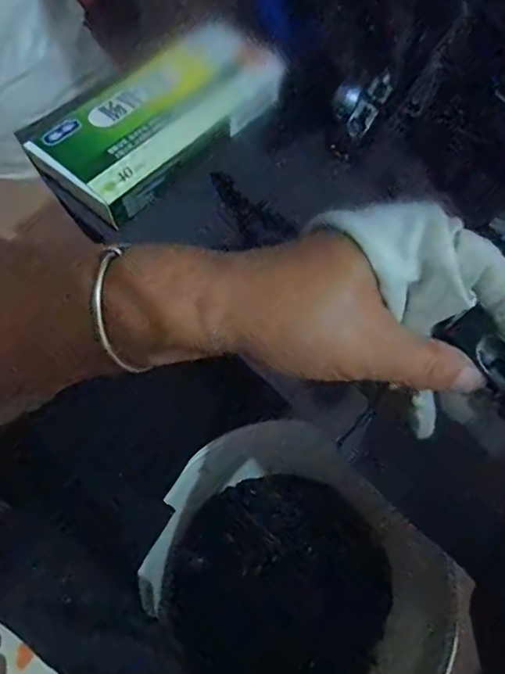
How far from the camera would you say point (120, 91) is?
0.377m

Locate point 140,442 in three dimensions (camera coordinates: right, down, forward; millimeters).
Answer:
(-101, 95, 476)

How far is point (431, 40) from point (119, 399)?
0.369 metres

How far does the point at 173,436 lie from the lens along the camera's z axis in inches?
19.30

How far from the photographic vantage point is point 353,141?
1.213 ft

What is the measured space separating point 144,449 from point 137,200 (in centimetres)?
23.1

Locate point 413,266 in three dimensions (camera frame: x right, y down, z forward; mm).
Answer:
(60, -27, 198)

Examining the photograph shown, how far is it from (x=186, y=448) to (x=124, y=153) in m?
0.269

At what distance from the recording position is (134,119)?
0.358 meters

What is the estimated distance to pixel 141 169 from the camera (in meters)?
0.342

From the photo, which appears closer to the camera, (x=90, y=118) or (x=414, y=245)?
(x=414, y=245)

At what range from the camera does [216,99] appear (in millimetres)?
359

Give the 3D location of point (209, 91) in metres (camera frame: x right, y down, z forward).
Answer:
(-0.029, -0.168, 0.361)

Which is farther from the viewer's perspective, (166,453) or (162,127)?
(166,453)

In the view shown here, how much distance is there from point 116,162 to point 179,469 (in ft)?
0.914

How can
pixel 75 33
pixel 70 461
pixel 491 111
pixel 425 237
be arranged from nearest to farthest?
pixel 425 237 < pixel 491 111 < pixel 70 461 < pixel 75 33

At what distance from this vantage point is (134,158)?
0.345 m

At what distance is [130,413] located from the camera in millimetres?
476

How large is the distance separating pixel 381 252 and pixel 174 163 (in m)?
0.201

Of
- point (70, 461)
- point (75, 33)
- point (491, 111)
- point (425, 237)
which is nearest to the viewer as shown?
point (425, 237)

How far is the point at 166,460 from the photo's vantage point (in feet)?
1.584

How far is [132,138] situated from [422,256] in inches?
9.20

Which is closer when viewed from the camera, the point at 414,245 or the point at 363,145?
the point at 414,245
